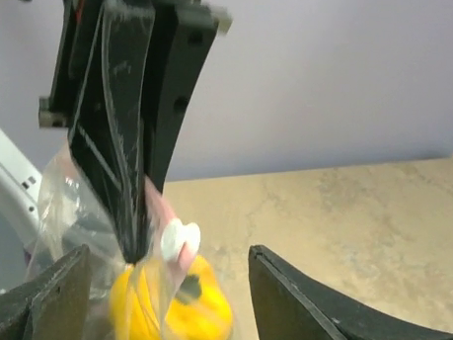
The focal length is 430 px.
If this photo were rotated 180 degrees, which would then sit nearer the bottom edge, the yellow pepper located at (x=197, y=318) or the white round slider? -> The white round slider.
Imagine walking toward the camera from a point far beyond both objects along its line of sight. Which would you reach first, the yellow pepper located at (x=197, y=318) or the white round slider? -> The yellow pepper.
